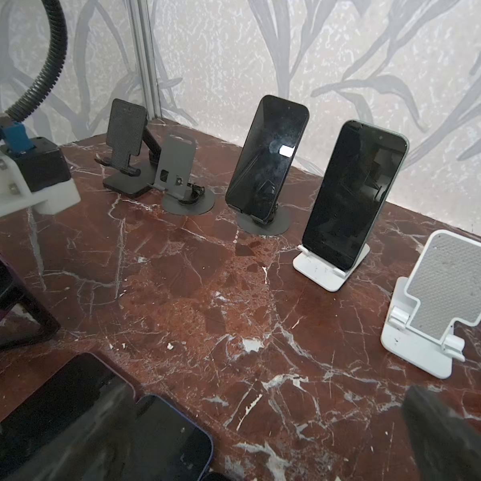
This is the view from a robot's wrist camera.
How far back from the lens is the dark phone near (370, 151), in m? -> around 0.275 m
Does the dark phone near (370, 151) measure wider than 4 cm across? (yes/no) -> yes
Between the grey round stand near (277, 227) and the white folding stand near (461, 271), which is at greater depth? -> the grey round stand
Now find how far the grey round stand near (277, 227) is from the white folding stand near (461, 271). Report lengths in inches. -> around 9.2 in
